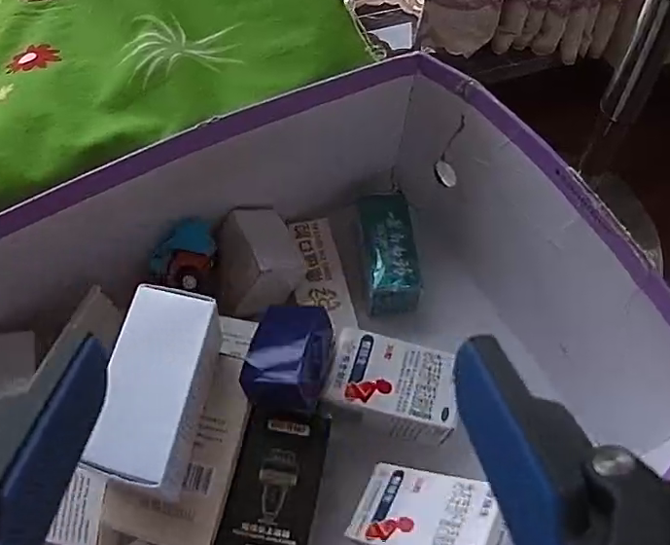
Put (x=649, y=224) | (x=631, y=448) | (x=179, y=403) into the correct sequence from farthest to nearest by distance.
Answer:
(x=649, y=224) > (x=631, y=448) > (x=179, y=403)

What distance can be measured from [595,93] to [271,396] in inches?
45.41

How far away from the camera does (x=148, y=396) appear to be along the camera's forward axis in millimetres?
227

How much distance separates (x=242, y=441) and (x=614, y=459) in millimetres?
217

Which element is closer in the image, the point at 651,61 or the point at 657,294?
the point at 657,294

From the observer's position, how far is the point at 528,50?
111.1 centimetres

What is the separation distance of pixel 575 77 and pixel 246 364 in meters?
1.158

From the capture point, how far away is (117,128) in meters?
0.275

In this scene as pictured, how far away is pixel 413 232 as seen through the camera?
38.5 cm

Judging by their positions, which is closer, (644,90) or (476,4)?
(644,90)

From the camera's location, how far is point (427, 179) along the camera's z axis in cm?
36.9

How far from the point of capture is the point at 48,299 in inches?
11.72

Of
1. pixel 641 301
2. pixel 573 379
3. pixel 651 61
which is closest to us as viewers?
pixel 641 301

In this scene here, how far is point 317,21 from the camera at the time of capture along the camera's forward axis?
1.035 ft

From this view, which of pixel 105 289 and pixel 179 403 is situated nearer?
pixel 179 403

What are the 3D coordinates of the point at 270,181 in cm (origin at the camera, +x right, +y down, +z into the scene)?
(-3.5, -5.0, 32.8)

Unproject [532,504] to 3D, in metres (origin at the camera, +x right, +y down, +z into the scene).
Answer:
(0.029, 0.035, 0.080)

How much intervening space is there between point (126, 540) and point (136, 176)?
17.9cm

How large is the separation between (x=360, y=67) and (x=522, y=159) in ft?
0.338

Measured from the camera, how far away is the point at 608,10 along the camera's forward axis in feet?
3.337

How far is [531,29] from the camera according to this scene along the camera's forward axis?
104.3 cm

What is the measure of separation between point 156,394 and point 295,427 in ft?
0.251

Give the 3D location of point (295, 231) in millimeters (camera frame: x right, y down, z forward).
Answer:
(-24, -25, 362)
